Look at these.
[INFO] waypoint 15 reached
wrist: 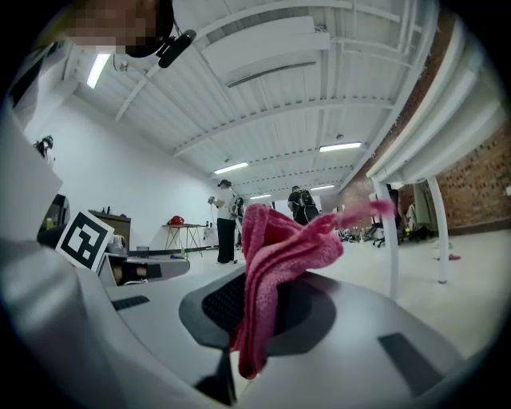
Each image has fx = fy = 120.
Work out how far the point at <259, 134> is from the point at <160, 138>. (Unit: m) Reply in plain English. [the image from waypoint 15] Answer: Just about 2.57 m.
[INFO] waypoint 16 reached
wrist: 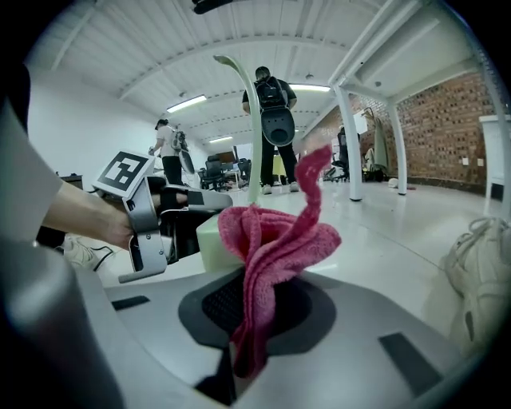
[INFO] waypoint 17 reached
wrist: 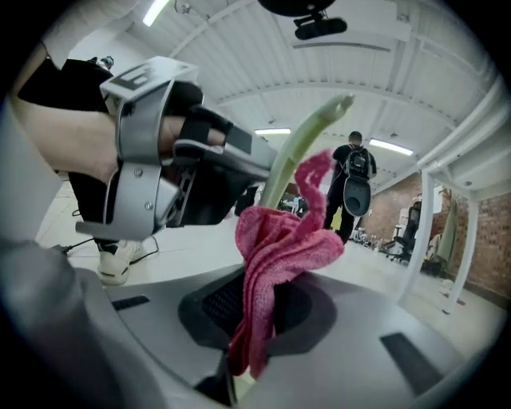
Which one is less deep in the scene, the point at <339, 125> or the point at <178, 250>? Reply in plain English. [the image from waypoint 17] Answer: The point at <178, 250> is closest.
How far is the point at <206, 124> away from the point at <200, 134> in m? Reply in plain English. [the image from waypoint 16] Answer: Roughly 0.92 m in a straight line.
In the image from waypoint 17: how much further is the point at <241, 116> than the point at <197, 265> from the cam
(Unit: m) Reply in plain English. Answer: Depth difference is 2.83 m.
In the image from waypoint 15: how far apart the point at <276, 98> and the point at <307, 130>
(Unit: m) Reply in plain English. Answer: That's roughly 1.15 m.
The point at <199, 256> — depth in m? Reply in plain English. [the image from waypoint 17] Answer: Approximately 0.48 m.
